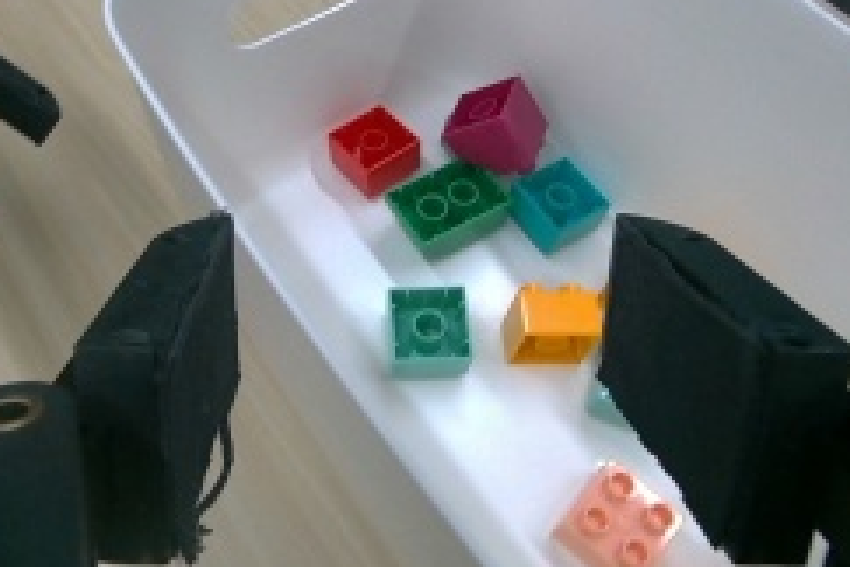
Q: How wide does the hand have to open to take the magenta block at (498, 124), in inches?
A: approximately 1.7 in
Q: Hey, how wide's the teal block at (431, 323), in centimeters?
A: approximately 3.0 cm
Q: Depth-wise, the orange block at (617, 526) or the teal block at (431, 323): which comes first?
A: the orange block
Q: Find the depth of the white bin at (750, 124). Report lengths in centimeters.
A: approximately 26.7 cm
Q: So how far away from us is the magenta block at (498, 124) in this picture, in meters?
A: approximately 0.317 m
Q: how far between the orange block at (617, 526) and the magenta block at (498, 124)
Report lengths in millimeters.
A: approximately 160 mm
